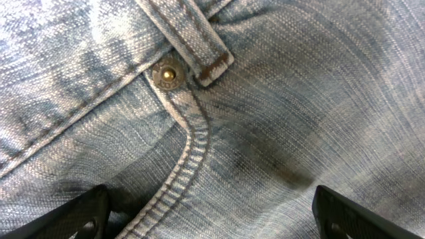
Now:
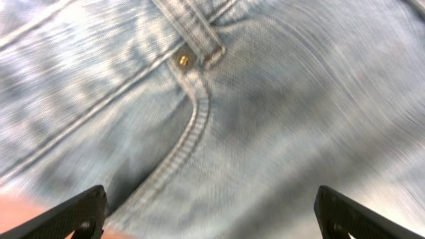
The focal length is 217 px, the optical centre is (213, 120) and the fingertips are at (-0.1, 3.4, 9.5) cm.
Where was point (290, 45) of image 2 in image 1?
[331, 51]
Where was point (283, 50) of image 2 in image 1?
[321, 59]
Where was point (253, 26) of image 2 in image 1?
[278, 22]
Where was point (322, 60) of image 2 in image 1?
[376, 72]
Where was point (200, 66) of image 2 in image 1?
[194, 82]
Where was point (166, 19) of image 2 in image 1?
[139, 8]
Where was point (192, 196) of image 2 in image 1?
out of view
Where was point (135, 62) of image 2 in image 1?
[95, 75]
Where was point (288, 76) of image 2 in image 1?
[324, 94]
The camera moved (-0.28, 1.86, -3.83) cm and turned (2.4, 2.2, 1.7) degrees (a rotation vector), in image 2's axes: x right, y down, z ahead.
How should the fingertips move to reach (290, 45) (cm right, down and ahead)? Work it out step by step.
Match in image 1: (331, 51)
Lens distortion: small
Without the rotation = (331, 51) rotated by (-2.4, -2.2, -1.7) degrees = (317, 59)
Parallax in x = 317 - 290 = 27 px
Pixels from centre = 317 - 213 = 104 px
Depth = (focal length · move right - pixels from centre · move ahead) / parallax = (217 · (-0.28) - 104 · (-3.83)) / 27 = (-60.76 - (-398.32)) / 27 = 337.56 / 27 = 12.5 cm
Right of the camera = (x - centre x) · depth / focal length = (290 - 213) · 12.5 / 217 = 4.4 cm
Down from the camera = (y - centre y) · depth / focal length = (45 - 120) · 12.5 / 217 = -4.3 cm
From the fingertips = (right, down, depth) - fingertips = (4.4, -4.3, 12.5) - (-0.1, 3.4, 9.5) = (4.5, -7.7, 3.0) cm
Between the fingers? no
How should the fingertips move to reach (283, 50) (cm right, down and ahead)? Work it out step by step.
Match in image 1: (321, 59)
Lens distortion: small
Without the rotation = (321, 59) rotated by (-2.4, -2.2, -1.7) degrees = (308, 67)
Parallax in x = 308 - 283 = 25 px
Pixels from centre = 308 - 213 = 95 px
Depth = (focal length · move right - pixels from centre · move ahead) / parallax = (217 · (-0.28) - 95 · (-3.83)) / 25 = (-60.76 - (-363.85)) / 25 = 303.09 / 25 = 12.1 cm
Right of the camera = (x - centre x) · depth / focal length = (283 - 213) · 12.1 / 217 = 3.9 cm
Down from the camera = (y - centre y) · depth / focal length = (50 - 120) · 12.1 / 217 = -3.9 cm
From the fingertips = (right, down, depth) - fingertips = (3.9, -3.9, 12.1) - (-0.1, 3.4, 9.5) = (4.0, -7.3, 2.6) cm
Between the fingers? no
